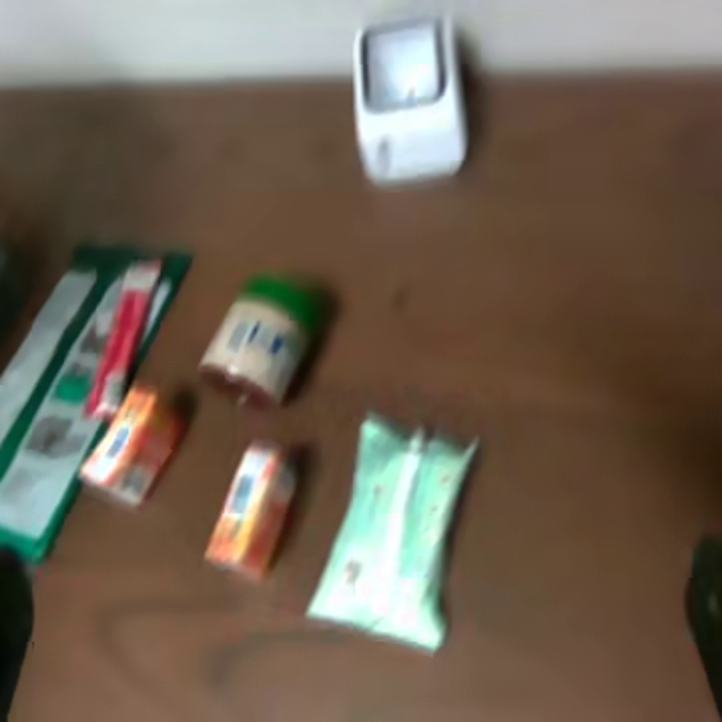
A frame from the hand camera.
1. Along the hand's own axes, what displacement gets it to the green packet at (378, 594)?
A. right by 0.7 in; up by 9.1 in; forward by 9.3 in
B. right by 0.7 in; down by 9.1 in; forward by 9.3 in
B
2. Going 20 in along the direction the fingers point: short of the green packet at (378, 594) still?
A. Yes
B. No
B
